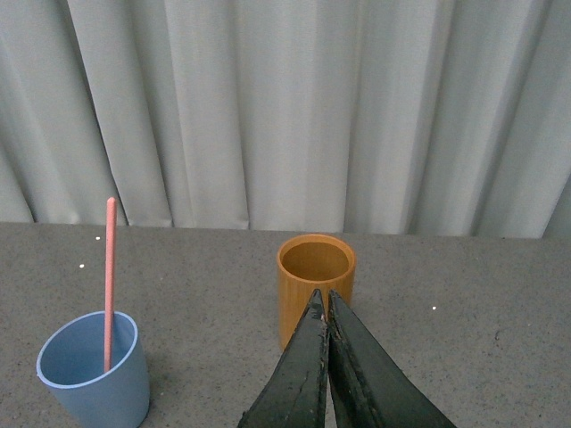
left/right distance from the fingertips to the chopstick at (109, 277)
(in cm) Return JSON. Count right as positive. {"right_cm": -14.8}
How far vertically does the blue cup at (92, 370) sit from the gripper's forward line, in the gripper's own frame in cm? Return JSON. Use signs: + is down. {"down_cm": 22.2}
please estimate depth for the blue cup at (92, 370)
(in cm) Return JSON. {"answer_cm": 33.4}
The chopstick at (109, 277) — how far ahead of the fingertips along the approach axis in cm? Return JSON. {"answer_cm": 14.2}
Give the horizontal offset in the image from the fingertips to the blue cup at (92, 370). (in cm) Return JSON. Positive means right. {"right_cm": -19.2}
